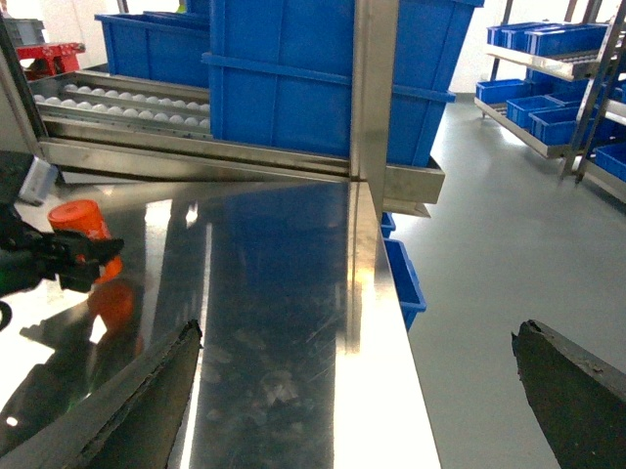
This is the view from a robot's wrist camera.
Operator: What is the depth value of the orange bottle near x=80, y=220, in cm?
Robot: Estimated at 40.3 cm.
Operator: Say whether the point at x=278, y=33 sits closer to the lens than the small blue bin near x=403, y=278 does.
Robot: yes
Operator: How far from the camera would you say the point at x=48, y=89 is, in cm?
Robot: It's 101.1 cm away.
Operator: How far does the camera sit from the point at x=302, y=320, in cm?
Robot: It's roughly 41.2 cm from the lens.
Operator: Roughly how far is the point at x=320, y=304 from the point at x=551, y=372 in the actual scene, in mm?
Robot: About 359 mm, straight-line.
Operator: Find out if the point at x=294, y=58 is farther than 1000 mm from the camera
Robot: no
